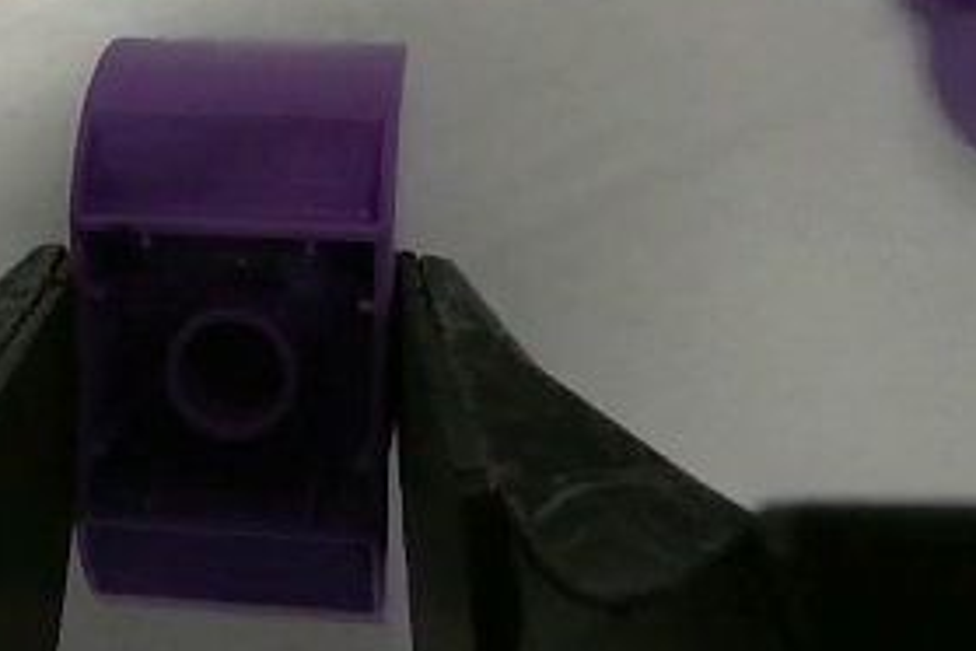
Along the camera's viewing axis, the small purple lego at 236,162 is 131 mm out.
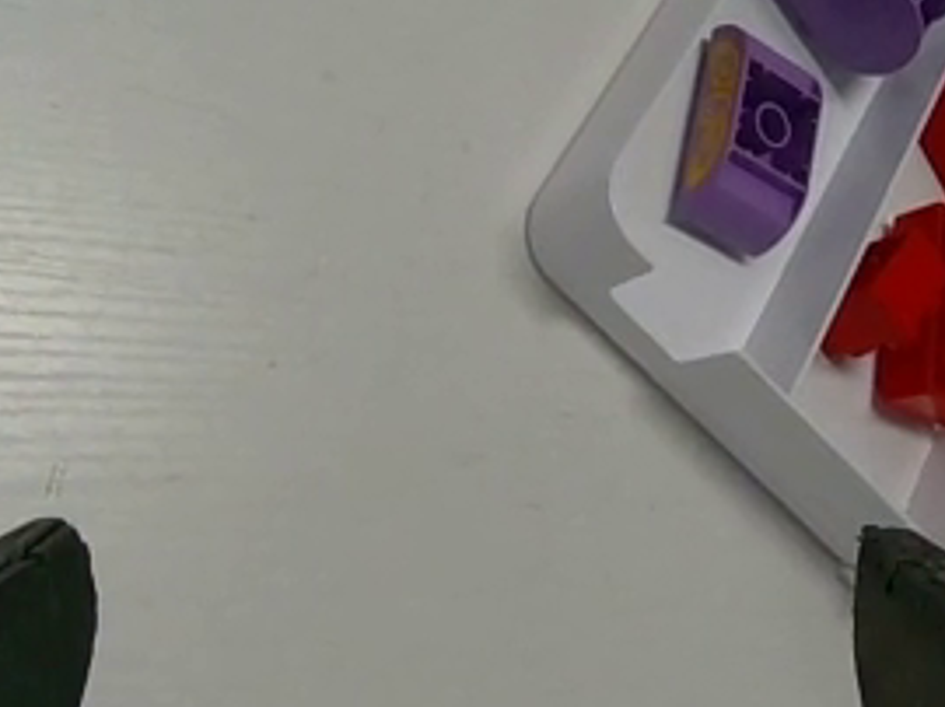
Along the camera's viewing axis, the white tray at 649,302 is 385 mm out.
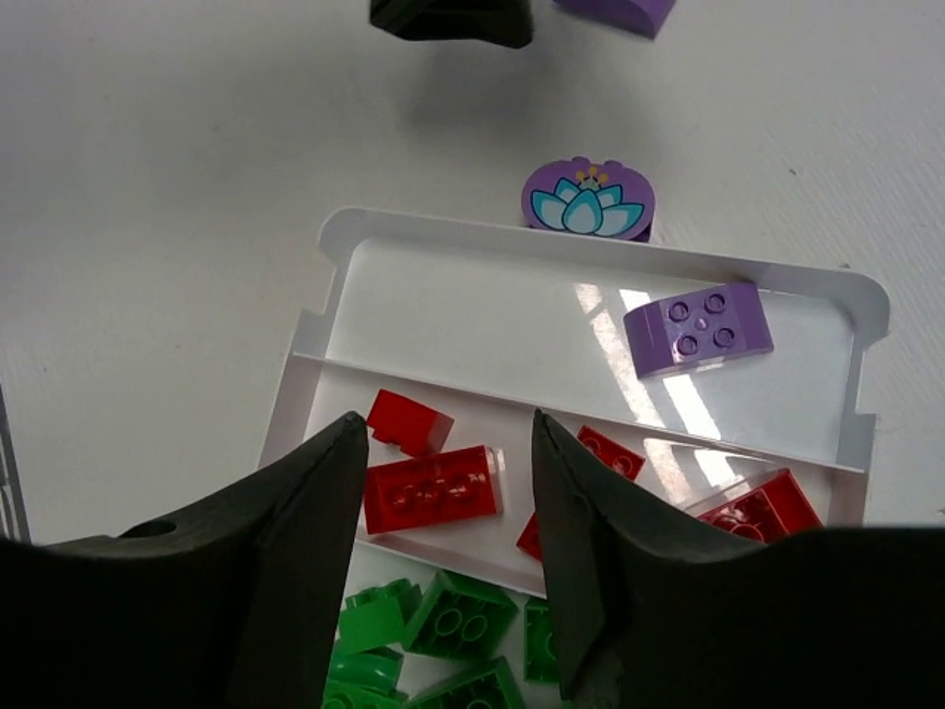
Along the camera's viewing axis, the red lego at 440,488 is 271 mm out.
